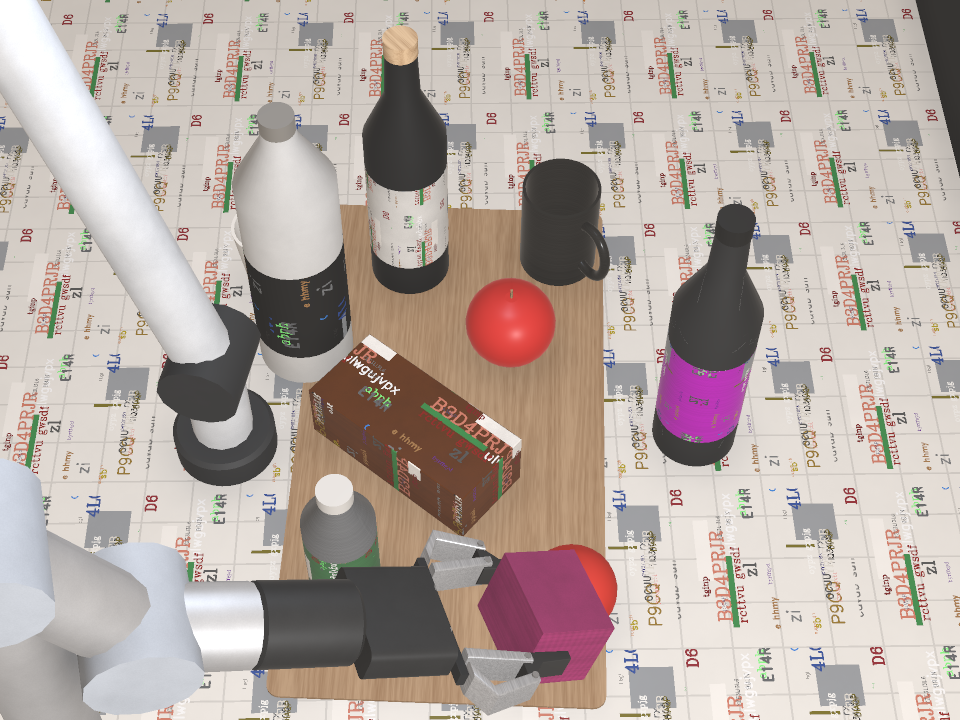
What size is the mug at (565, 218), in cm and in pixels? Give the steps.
Actual size ≈ 12.3 cm
Opposite edges: (565, 159), (565, 285)
Size in the image = 285 - 159 = 126 px
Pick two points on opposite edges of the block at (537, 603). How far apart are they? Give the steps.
Actual size ≈ 9.5 cm
Opposite edges: (511, 552), (577, 679)
Size in the image = √((577 - 511)² + (679 - 552)²) = 143 px
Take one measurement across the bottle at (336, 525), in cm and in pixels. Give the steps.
Actual size ≈ 6.0 cm
Opposite edges: (301, 531), (375, 519)
Size in the image = √((375 - 301)² + (531 - 519)²) = 75 px
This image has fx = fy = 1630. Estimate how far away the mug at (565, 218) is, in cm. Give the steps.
Depth = focal length · actual size / size in the image = 1630 · 12.3 / 126 = 159.1 cm
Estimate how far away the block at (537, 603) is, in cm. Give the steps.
Depth = focal length · actual size / size in the image = 1630 · 9.5 / 143 = 108.3 cm
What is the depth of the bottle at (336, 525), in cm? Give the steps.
Depth = focal length · actual size / size in the image = 1630 · 6.0 / 75 = 130.4 cm
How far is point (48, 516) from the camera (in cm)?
145.0
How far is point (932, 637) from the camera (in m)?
1.39
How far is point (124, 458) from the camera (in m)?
1.49
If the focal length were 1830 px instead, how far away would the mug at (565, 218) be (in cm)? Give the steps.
Depth = focal length · actual size / size in the image = 1830 · 12.3 / 126 = 178.6 cm
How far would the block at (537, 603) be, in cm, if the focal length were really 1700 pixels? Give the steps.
Depth = focal length · actual size / size in the image = 1700 · 9.5 / 143 = 112.9 cm
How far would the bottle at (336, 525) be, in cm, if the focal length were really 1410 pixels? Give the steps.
Depth = focal length · actual size / size in the image = 1410 · 6.0 / 75 = 112.8 cm
